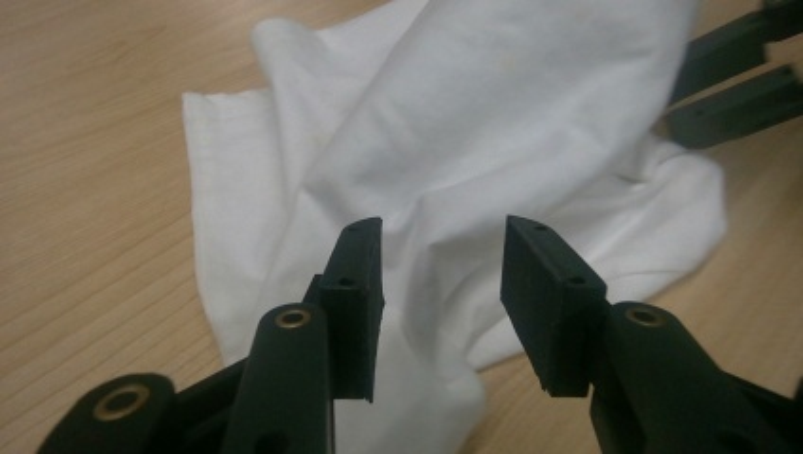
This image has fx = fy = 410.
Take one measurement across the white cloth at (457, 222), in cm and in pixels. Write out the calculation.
Real span ≈ 21.8 cm
Edge pixels: (195, 244), (719, 202)
Span in the image = √((719 − 195)² + (244 − 202)²) = 526 px
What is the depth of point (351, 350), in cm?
7.5
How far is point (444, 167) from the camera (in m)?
0.152
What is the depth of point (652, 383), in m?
0.054
